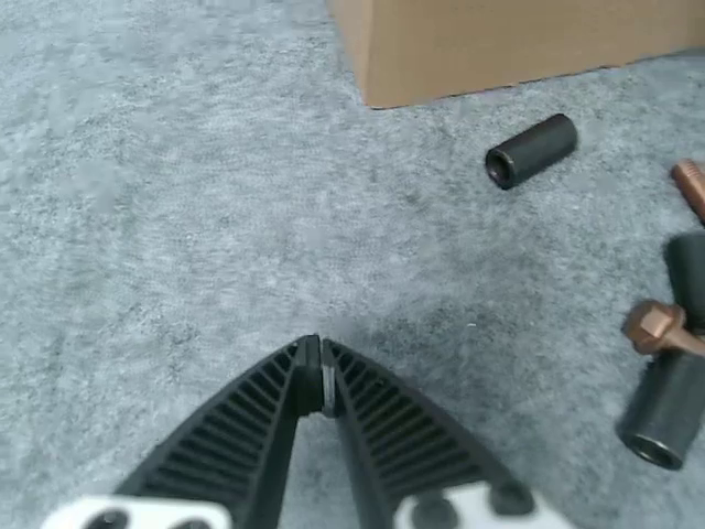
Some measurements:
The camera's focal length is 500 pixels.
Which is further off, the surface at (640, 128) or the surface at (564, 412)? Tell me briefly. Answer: That would be the surface at (640, 128).
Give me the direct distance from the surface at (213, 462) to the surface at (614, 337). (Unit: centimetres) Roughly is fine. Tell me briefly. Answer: roughly 15 centimeters
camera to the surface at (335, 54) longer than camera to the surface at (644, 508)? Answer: yes
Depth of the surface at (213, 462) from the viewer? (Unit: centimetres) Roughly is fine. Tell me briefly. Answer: 8 centimeters, roughly.
